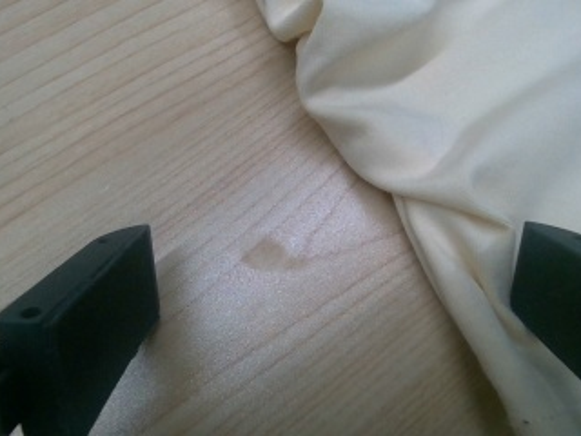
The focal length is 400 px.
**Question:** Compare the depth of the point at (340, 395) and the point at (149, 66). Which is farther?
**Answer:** The point at (149, 66)

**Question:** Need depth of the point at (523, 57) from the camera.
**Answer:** 10.8 cm

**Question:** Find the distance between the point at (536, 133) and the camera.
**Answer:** 10.0 cm

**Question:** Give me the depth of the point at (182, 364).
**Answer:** 9.6 cm

